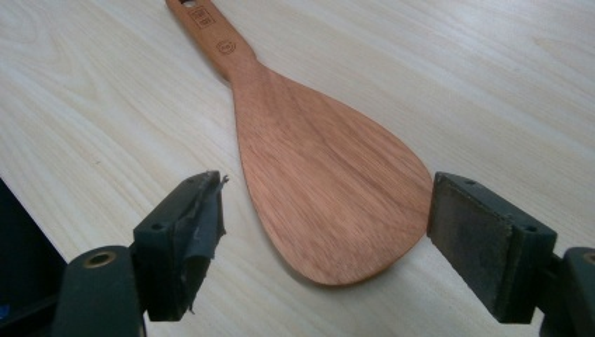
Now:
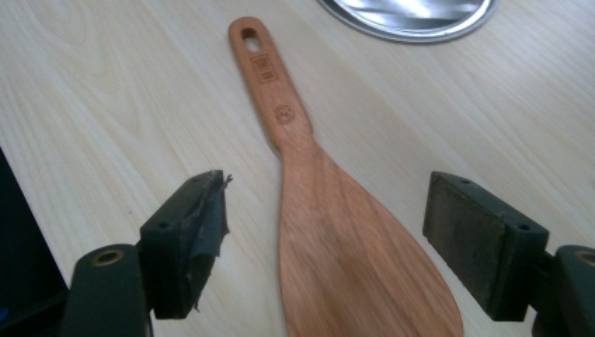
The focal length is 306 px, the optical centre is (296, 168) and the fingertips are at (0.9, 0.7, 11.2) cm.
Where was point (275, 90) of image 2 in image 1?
[214, 31]
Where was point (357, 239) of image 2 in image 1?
[314, 130]
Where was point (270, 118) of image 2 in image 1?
[213, 53]
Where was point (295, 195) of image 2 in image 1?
[248, 108]
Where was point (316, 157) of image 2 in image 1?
[261, 74]
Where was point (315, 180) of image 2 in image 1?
[264, 92]
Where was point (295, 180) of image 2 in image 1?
[245, 96]
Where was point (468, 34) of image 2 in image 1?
out of view
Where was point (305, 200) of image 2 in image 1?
[257, 110]
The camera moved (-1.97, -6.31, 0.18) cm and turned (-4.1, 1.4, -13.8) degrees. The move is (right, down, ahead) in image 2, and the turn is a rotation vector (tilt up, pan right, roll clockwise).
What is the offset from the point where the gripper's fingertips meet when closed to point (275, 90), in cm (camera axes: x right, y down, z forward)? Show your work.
Same point in image 1: (214, 31)
Lens distortion: small
With the camera's turn undone = (214, 31) rotated by (4.1, -1.4, 13.8) degrees = (242, -14)
Shift in y = -14 - 90 = -104 px
Pixels from centre = -14 - 168 = -182 px
Depth = (focal length × move down - pixels from centre × move ahead) / shift = (306 × (-6.31) - (-182) × 0.18) / (-104) = (-1930.86 - (-32.76)) / (-104) = -1898.1 / (-104) = 18.3 cm
Right of the camera = (x - centre x) × depth / focal length = (275 - 296) × 18.3 / 306 = -1.3 cm
Down from the camera = (y - centre y) × depth / focal length = (90 - 168) × 18.3 / 306 = -4.7 cm
Offset = (right, down, depth) - fingertips = (-1.3, -4.7, 18.3) - (0.9, 0.7, 11.2) = (-2.2, -5.4, 7.1) cm
If I closed now, would that point be between the fingertips? no
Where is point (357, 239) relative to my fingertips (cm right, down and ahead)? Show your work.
Same point in image 1: (314, 130)
Lens distortion: small
With the camera's turn undone = (314, 130) rotated by (4.1, -1.4, 13.8) degrees = (318, 112)
Shift in y = 112 - 239 = -127 px
Pixels from centre = 112 - 168 = -56 px
Depth = (focal length × move down - pixels from centre × move ahead) / shift = (306 × (-6.31) - (-56) × 0.18) / (-127) = (-1930.86 - (-10.08)) / (-127) = -1920.78 / (-127) = 15.1 cm
Right of the camera = (x - centre x) × depth / focal length = (357 - 296) × 15.1 / 306 = 3.0 cm
Down from the camera = (y - centre y) × depth / focal length = (239 - 168) × 15.1 / 306 = 3.5 cm
Offset = (right, down, depth) - fingertips = (3.0, 3.5, 15.1) - (0.9, 0.7, 11.2) = (2.1, 2.8, 3.9) cm
If I closed now, would that point be between the fingertips? no
